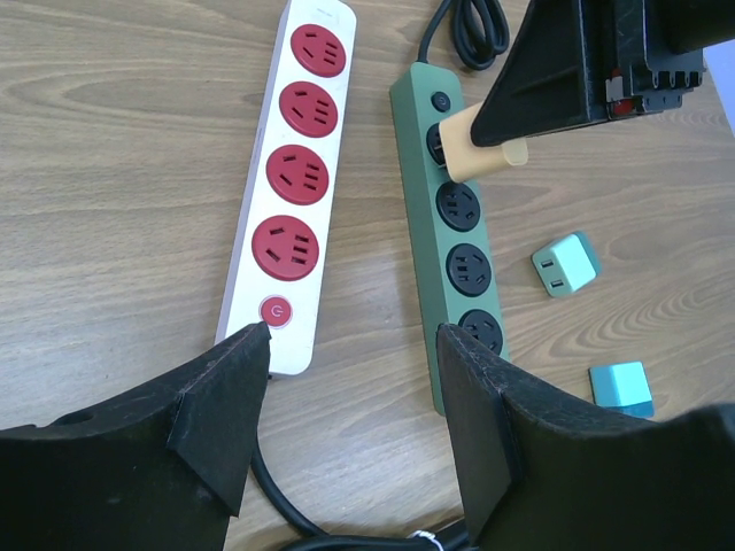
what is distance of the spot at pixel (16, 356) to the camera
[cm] Approximately 19.9 centimeters.
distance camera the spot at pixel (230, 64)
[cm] Approximately 28.3 centimeters.
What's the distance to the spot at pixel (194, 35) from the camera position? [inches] Approximately 10.9 inches.
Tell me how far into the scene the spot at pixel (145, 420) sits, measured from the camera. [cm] Approximately 7.1 centimeters.
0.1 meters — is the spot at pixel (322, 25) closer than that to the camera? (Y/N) N.
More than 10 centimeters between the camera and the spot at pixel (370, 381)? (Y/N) Y.
